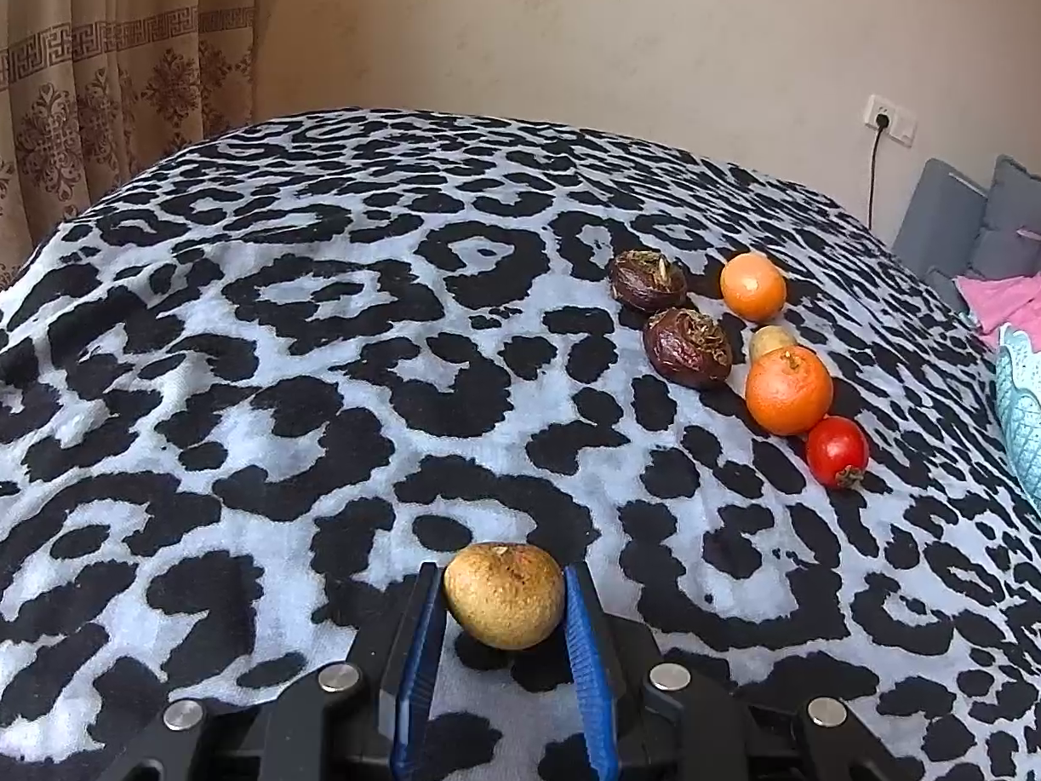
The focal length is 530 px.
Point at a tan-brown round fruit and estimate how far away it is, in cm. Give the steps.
Pixel: (506, 590)
Opposite edges: (503, 542), (503, 649)
Size in pixels = 649 - 542 = 107 px
True size ≈ 2.4 cm
Depth = focal length × true size / size in pixels = 530 × 2.4 / 107 = 11.9 cm
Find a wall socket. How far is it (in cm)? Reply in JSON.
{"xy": [871, 114], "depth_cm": 87.1}
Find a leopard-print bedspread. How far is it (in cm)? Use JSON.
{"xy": [331, 352], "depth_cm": 19.5}
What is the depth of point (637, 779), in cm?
6.5
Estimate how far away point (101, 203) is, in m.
0.252
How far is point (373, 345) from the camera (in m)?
0.201
